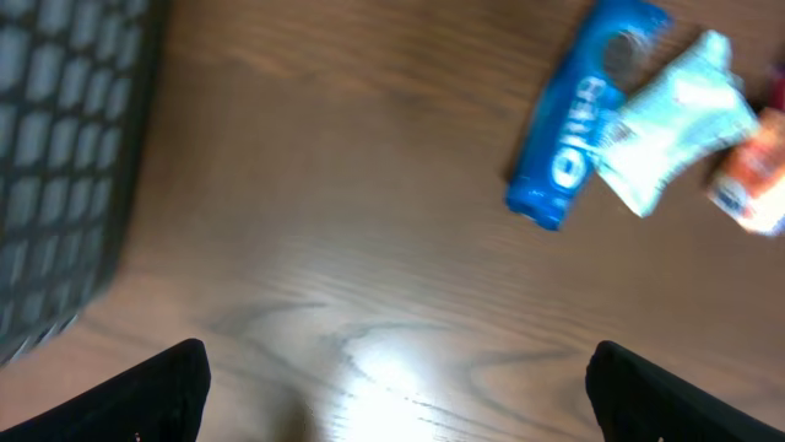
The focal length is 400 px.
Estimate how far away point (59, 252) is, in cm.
25.6
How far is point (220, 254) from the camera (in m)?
0.343
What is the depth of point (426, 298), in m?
0.345
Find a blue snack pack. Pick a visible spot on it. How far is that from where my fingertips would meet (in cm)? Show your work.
Where the fingertips would meet: pixel (391, 363), depth ≈ 9.5 cm
Blue snack pack: pixel (582, 98), depth ≈ 30.1 cm
Forward = object depth - fingertip depth = 30.1 - 9.5 = 20.6 cm
Right of the fingertips ≈ 14.3 cm
Down from the fingertips ≈ -12.7 cm
Distance = sqrt(forward^2 + right^2 + down^2) = sqrt(20.6^2 + 14.3^2 + (-12.7)^2) = 28.1 cm
